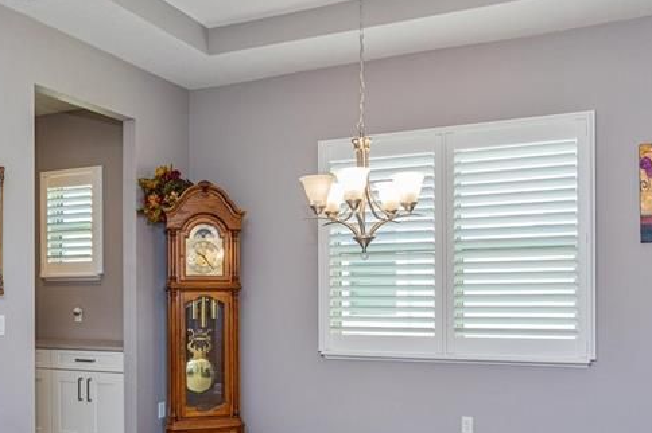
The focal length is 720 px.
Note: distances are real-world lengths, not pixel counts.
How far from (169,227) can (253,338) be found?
1115mm

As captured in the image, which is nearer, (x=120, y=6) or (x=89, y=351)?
(x=120, y=6)

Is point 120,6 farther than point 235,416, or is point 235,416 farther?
point 235,416

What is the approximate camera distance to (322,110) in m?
5.59

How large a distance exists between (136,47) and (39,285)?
8.00 feet

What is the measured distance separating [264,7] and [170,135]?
56.3 inches

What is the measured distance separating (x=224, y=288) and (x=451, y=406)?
193cm

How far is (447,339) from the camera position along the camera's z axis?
16.2ft

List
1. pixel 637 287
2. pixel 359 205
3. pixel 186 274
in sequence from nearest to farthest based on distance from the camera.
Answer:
1. pixel 359 205
2. pixel 637 287
3. pixel 186 274

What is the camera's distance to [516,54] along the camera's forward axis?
4.96 m

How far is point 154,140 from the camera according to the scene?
18.7ft

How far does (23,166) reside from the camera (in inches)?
177

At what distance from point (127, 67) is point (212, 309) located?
190cm

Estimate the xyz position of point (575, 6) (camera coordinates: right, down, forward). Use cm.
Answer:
(149, -124, 445)

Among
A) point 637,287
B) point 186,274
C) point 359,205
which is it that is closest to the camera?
point 359,205

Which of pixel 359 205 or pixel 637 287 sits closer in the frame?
pixel 359 205

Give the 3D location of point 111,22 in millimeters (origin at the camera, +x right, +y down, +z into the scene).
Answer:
(-1363, -1217, 4709)

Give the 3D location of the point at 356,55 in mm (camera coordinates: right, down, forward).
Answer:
(219, -1149, 5355)

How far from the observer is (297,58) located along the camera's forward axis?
5.40 m

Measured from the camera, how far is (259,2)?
193 inches

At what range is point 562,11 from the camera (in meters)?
4.53

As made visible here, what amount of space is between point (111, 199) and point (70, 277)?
0.79 meters

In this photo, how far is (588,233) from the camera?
4.60 metres
